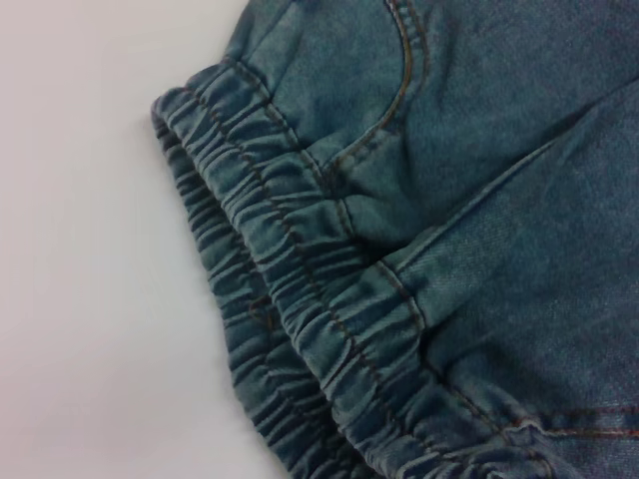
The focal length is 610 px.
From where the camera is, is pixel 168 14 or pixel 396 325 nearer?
pixel 396 325

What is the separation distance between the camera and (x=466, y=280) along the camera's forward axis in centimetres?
20.9

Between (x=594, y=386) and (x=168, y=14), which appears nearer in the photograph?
(x=594, y=386)

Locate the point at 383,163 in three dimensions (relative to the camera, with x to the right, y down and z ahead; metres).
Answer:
(0.027, -0.030, 0.227)

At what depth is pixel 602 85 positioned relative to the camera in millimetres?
231

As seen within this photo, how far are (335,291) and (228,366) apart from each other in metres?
0.05

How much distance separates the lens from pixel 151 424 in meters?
0.21

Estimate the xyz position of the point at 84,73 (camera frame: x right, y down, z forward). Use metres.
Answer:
(-0.095, -0.071, 0.257)

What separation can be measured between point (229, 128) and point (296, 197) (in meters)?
0.04

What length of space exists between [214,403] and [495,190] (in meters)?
0.12

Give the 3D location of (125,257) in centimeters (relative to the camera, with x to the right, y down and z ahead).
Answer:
(-7.1, 0.6, 23.0)

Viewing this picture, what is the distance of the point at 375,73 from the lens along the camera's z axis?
0.24 metres

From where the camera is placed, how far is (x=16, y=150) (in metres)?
0.25

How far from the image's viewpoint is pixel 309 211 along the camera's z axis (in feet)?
0.72

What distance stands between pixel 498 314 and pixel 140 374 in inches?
5.02

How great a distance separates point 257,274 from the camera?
22.0 centimetres

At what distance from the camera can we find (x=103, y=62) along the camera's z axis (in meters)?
0.26

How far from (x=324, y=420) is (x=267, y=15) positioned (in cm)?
15.8

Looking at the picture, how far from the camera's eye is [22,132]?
0.25 meters

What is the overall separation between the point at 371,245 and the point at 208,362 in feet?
0.23
